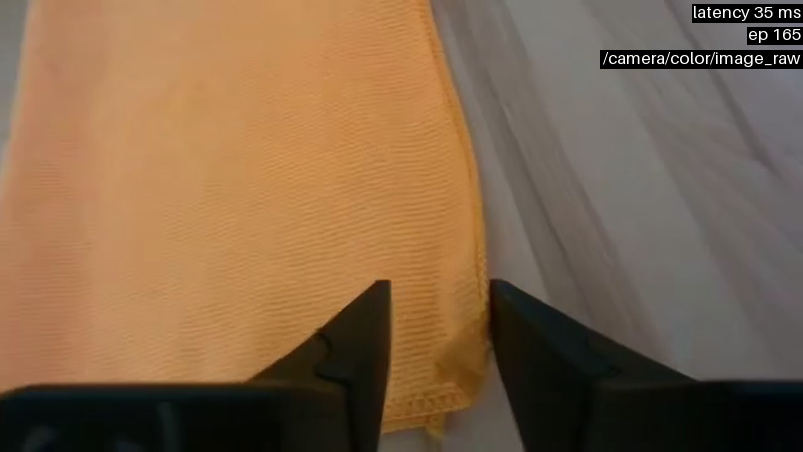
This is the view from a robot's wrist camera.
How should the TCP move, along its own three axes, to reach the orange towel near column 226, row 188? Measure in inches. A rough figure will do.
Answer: left 3 inches; up 1 inch; forward 2 inches
